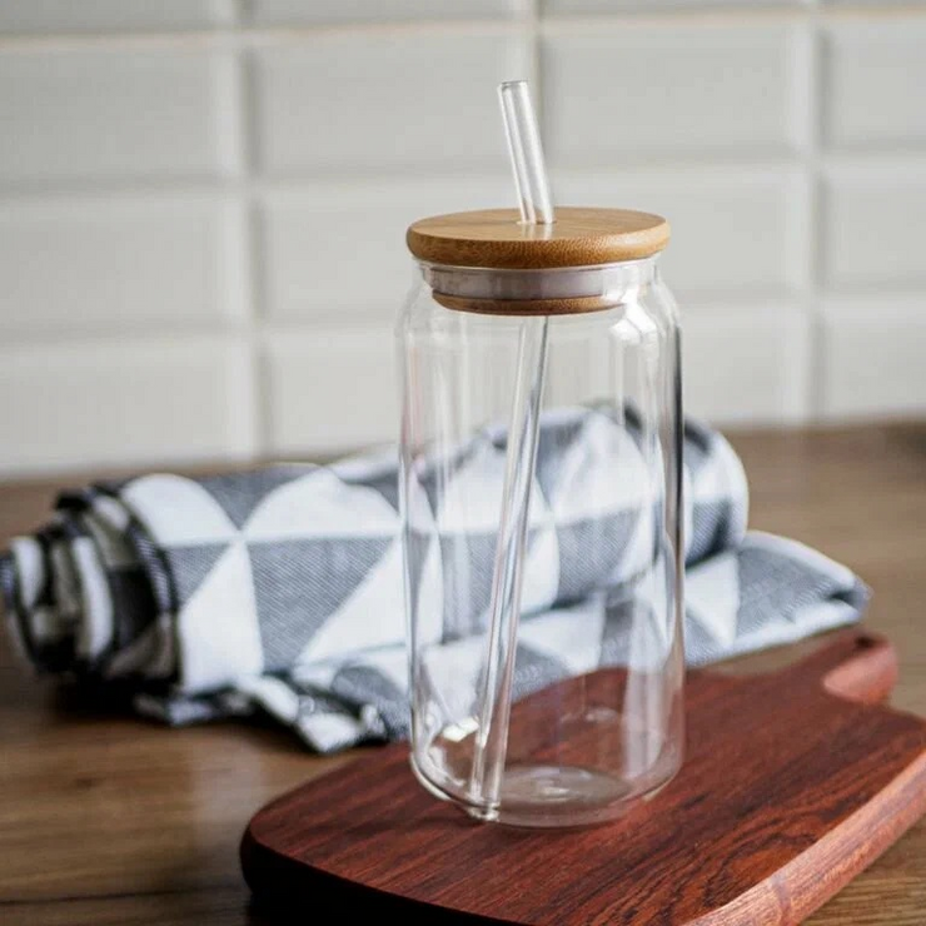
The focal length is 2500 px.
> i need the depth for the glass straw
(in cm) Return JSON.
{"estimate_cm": 65.3}
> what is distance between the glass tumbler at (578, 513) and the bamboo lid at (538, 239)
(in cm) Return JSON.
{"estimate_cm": 11.5}
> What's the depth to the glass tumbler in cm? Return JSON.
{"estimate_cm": 70.3}
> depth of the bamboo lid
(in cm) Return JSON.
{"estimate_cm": 61.2}
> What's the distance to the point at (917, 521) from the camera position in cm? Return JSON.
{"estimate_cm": 96.4}
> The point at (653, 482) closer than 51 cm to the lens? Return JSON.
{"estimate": false}
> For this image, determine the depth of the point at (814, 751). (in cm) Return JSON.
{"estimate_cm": 70.0}
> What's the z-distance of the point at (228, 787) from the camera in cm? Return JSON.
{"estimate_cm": 72.1}
